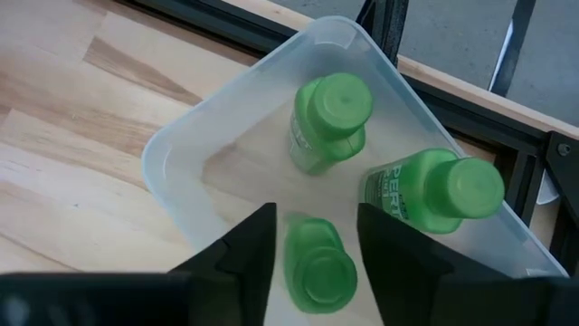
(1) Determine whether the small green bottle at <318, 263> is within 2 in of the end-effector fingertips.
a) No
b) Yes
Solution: b
